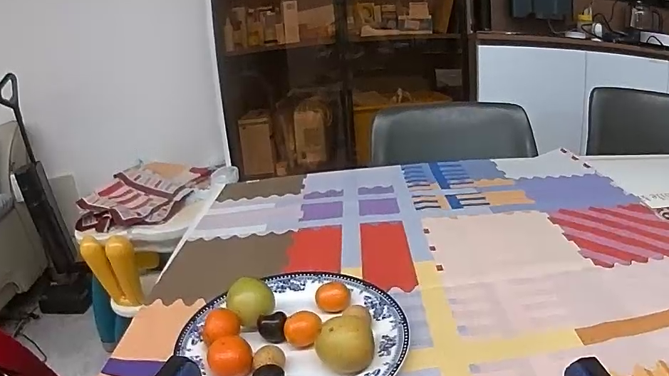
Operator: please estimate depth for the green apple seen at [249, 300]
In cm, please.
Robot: 39.8 cm
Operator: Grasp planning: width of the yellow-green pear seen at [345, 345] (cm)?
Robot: 4.7 cm
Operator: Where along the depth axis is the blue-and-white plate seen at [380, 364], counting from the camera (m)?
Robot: 0.354 m
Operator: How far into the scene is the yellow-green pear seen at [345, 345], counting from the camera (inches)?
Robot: 13.2 in
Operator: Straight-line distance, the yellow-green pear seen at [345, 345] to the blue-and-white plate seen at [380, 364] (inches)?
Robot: 1.5 in
